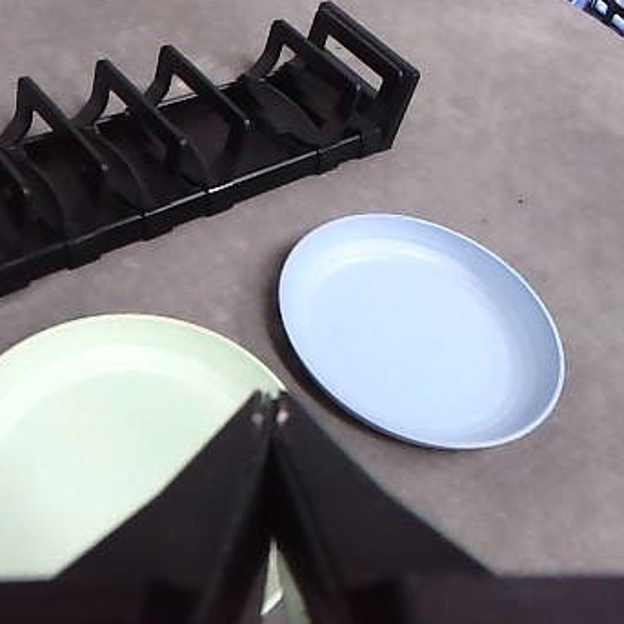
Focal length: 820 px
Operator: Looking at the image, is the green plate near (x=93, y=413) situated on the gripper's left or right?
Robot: Left!
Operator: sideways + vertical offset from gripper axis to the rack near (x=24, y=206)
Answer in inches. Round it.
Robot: In gripper coordinates, pointing the fingers straight at the rack near (x=24, y=206) calls for a shift of 6 in left and 3 in down.
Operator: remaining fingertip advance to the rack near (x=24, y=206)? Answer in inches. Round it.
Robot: Around 14 in forward.
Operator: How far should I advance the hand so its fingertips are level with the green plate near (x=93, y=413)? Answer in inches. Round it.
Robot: 12 in.
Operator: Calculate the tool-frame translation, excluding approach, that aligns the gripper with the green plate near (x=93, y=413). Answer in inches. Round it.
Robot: It's 4 in left and 7 in down in the gripper's frame.
